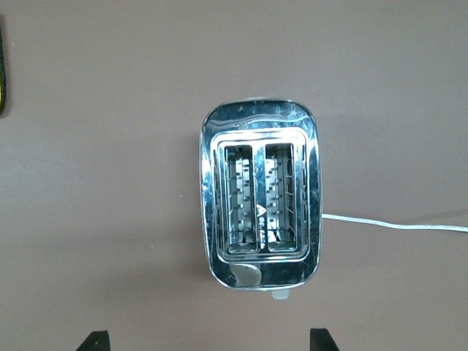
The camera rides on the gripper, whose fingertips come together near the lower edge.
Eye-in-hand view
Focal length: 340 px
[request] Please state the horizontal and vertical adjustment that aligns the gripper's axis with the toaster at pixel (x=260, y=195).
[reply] right: 4.9 centimetres / up: 4.9 centimetres
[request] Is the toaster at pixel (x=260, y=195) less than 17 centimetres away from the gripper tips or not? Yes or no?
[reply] no
